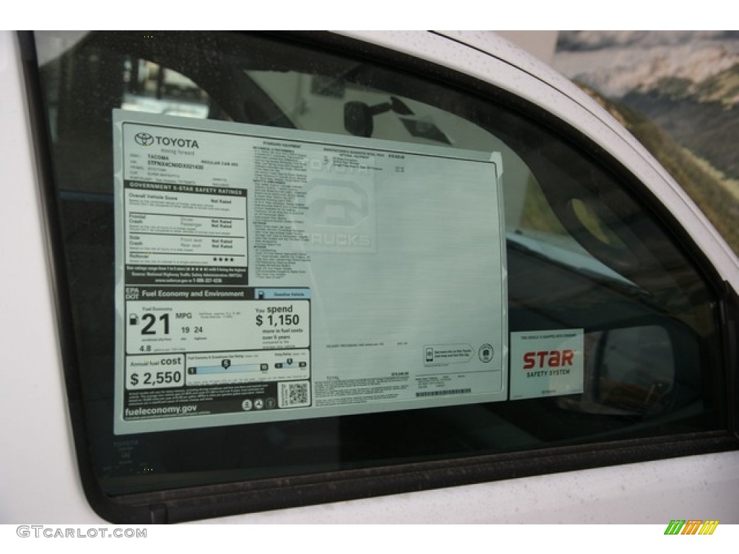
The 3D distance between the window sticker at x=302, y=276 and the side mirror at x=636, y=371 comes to 47.4 cm.
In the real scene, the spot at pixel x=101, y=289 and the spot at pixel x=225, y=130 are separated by 20.4 cm, point to point.
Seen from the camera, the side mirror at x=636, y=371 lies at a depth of 124.1 cm.
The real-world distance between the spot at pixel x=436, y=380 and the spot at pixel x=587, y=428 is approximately 22.2 cm.
